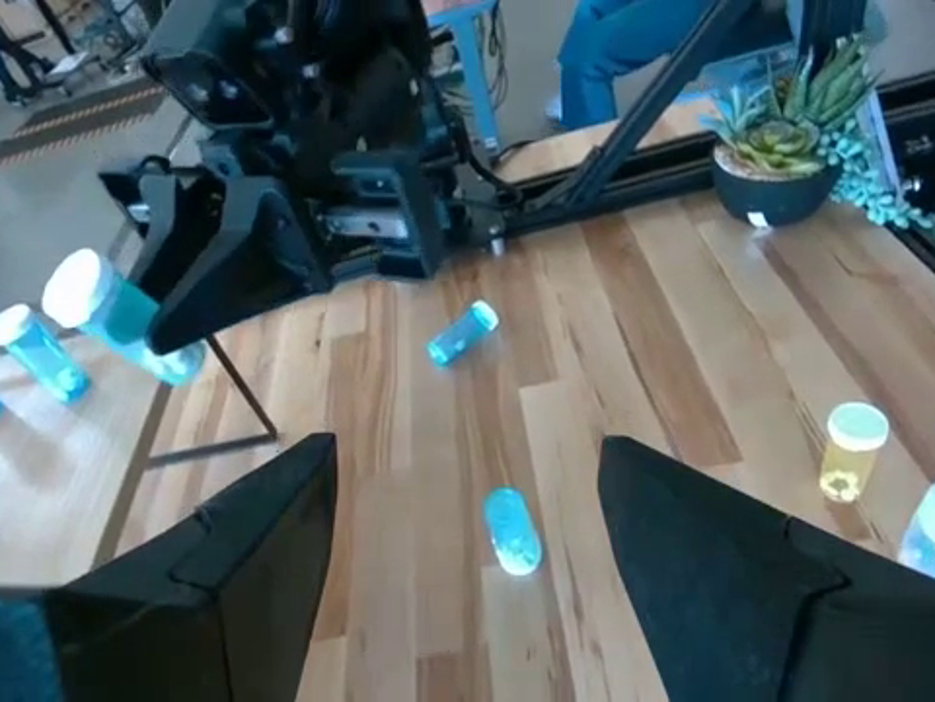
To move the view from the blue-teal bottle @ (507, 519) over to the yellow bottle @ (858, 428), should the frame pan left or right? Right
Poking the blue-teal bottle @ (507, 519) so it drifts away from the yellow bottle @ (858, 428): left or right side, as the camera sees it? Right
